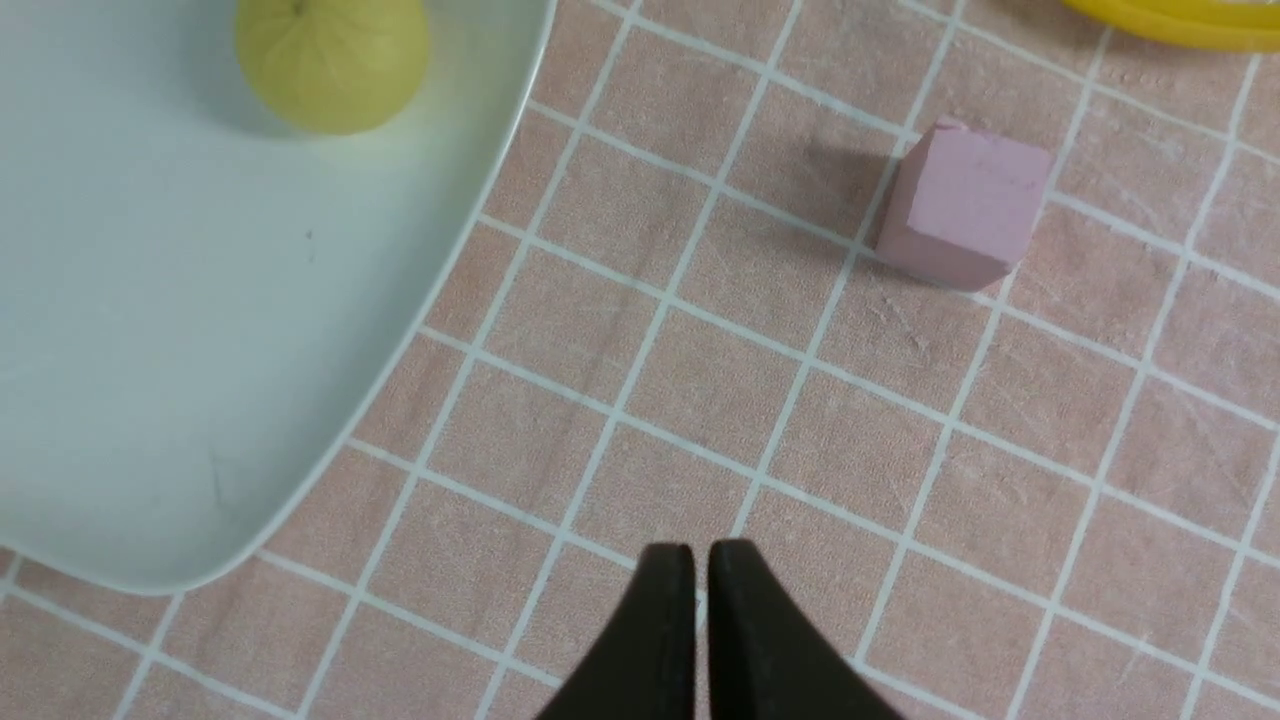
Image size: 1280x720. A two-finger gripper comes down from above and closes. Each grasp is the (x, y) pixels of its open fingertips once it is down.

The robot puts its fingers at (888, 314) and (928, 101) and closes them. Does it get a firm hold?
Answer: Yes

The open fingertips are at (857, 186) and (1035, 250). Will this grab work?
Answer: Yes

